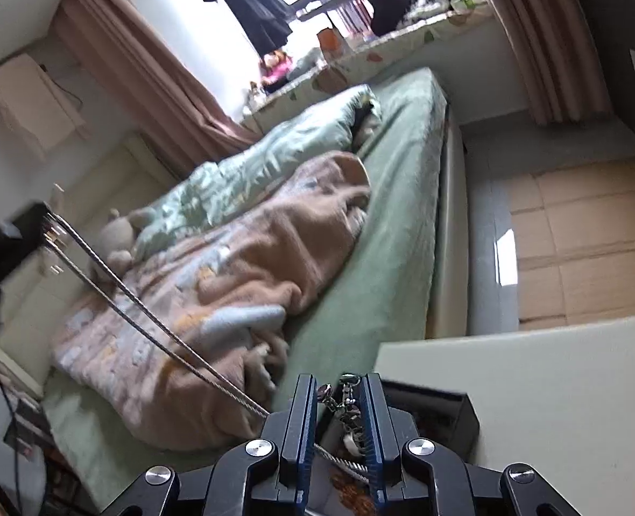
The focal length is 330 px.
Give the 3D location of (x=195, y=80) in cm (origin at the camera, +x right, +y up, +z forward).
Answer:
(-72.4, 107.3, 167.9)

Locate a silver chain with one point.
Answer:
(159, 322)

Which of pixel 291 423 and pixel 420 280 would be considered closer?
pixel 291 423

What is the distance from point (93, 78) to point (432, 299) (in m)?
2.652

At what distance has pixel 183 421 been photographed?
1.053 ft

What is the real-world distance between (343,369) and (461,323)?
0.402 meters

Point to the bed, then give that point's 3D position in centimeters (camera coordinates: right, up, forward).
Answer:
[385, 231], at (9.9, 4.1, 48.1)

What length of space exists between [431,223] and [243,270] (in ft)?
1.117

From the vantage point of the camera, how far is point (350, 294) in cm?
40.9

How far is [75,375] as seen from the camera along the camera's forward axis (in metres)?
0.827

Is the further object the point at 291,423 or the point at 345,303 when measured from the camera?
the point at 345,303

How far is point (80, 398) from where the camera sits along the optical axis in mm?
770

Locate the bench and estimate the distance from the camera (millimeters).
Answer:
[600, 361], 173 millimeters

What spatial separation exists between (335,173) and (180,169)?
6.170 ft

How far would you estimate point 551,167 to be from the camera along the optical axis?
1.000 meters

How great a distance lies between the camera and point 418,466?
0.063 meters

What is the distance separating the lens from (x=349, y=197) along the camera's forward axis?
527 millimetres

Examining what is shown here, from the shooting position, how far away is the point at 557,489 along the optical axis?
0.131 m

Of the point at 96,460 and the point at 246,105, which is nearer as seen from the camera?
the point at 96,460

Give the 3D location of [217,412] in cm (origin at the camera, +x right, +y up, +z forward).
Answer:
(-10.7, -15.7, 30.7)
